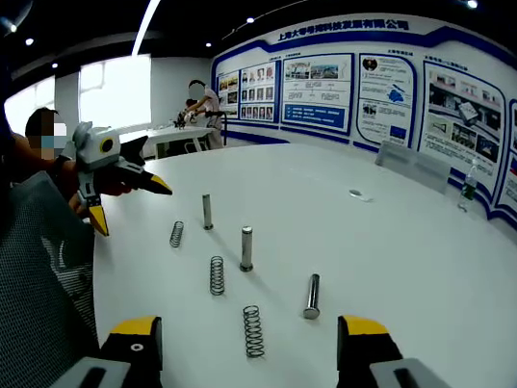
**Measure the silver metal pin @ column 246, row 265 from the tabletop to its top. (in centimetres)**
about 5.9cm

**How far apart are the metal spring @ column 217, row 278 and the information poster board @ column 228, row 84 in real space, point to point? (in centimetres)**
about 434.9cm

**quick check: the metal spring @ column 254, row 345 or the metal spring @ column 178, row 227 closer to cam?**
the metal spring @ column 254, row 345

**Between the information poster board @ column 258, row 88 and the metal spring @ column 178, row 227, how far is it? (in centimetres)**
about 341.0cm

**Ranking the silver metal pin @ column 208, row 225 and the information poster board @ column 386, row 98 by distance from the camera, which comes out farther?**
the information poster board

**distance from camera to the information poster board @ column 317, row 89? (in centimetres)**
about 206.1cm

